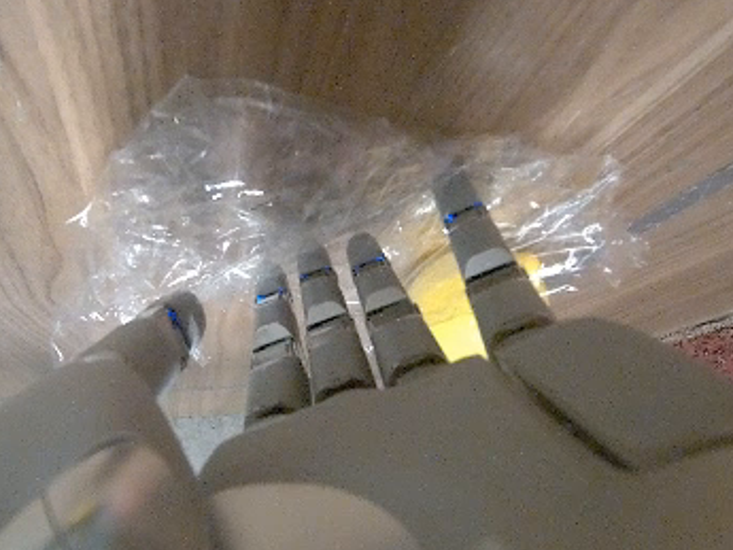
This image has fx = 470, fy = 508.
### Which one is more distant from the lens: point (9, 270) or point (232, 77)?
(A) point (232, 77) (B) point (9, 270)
B

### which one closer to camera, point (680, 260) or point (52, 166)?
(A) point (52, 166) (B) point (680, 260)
A

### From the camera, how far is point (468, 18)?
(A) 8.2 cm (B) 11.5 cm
B

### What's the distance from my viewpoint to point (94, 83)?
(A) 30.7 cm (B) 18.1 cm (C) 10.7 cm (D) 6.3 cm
C

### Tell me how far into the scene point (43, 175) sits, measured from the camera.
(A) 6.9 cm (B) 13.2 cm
B

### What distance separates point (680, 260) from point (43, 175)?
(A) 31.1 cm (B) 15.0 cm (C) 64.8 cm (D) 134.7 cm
A

